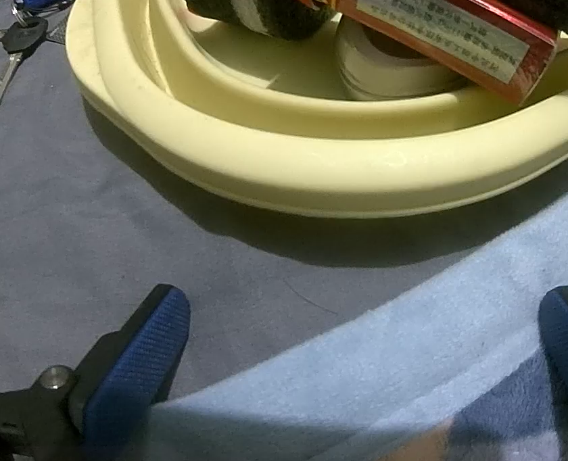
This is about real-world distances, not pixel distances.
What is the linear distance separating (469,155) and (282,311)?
64mm

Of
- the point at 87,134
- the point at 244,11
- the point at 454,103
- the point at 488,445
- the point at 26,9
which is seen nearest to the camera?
the point at 488,445

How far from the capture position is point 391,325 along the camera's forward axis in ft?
0.356

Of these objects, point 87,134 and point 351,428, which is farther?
point 87,134

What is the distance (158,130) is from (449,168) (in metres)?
0.075

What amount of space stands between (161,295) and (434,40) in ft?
0.325

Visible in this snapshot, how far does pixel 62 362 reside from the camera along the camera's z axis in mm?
115

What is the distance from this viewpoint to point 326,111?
0.374 feet

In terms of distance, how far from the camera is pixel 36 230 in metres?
0.136

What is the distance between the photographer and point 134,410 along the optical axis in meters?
0.086

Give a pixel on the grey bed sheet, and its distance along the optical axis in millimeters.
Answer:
[30, 241], 134 millimeters

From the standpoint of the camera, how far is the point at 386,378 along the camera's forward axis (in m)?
0.109

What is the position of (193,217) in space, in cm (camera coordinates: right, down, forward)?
(-2.9, -0.3, 13.2)

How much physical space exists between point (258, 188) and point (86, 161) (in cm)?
8.6

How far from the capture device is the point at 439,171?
0.090 m

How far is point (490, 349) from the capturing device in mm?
100

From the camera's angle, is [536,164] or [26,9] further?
[26,9]

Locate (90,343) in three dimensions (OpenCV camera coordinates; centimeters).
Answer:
(-6.1, 3.6, 11.7)
